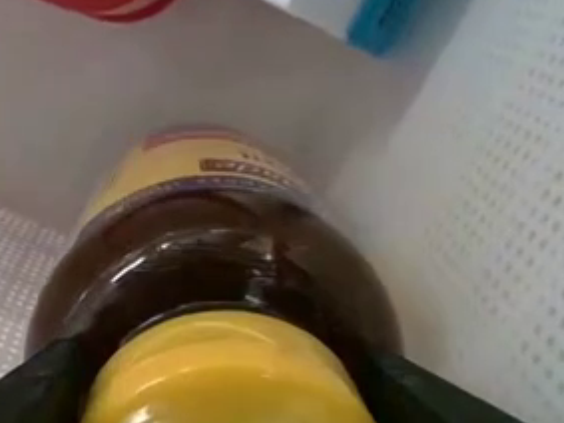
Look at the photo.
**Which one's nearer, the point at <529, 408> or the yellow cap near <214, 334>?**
The nearer one is the yellow cap near <214, 334>.

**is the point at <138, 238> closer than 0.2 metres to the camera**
Yes.

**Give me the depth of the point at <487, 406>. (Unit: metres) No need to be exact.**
The camera is 0.09 metres from the point at <487, 406>.

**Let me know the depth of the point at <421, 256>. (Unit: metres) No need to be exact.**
0.17 metres, roughly.

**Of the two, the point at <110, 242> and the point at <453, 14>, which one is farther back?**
That would be the point at <453, 14>.

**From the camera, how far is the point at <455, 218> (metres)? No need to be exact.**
0.16 metres, roughly.

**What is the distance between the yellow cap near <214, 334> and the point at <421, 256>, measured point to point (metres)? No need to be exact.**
I get 0.09 metres.

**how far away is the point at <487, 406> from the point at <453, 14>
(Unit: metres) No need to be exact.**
That's roughly 0.15 metres.

